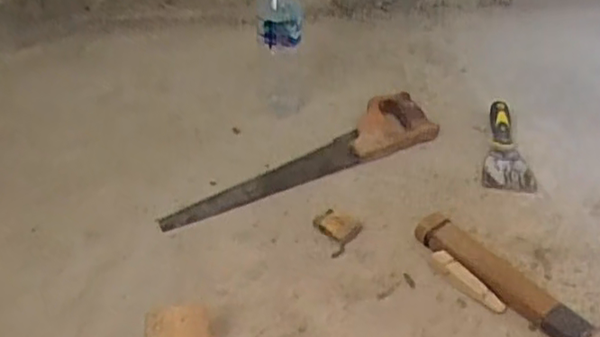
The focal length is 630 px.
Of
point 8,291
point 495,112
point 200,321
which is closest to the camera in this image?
point 200,321

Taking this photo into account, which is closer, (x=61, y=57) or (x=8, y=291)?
(x=8, y=291)

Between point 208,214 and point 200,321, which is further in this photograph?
point 208,214

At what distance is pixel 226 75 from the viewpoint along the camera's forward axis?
1121 mm

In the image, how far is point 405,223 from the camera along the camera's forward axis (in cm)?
79.4

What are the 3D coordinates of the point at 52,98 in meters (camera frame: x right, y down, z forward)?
(-0.351, -0.099, 0.894)

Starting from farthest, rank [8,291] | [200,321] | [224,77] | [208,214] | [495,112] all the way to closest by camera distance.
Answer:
1. [224,77]
2. [495,112]
3. [208,214]
4. [8,291]
5. [200,321]

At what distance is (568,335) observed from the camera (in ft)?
2.08

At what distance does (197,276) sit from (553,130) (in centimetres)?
58.1

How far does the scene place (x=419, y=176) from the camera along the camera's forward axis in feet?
2.85

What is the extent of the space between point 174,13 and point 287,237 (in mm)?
593

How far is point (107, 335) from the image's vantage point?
0.63m

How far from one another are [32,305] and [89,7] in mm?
659

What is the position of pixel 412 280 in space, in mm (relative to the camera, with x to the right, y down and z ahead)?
(126, 126, 710)

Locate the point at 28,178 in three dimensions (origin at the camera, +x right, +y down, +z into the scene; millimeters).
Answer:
(-346, 13, 802)

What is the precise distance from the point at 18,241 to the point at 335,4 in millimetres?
754

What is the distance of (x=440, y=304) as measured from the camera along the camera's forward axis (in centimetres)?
68.0

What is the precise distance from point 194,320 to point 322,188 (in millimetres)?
286

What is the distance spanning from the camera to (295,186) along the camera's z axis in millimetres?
828

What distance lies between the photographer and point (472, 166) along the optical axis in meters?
0.93

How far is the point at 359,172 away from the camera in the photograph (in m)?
0.87

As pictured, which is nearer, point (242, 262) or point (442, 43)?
point (242, 262)

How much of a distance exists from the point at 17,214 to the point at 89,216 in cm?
8.4
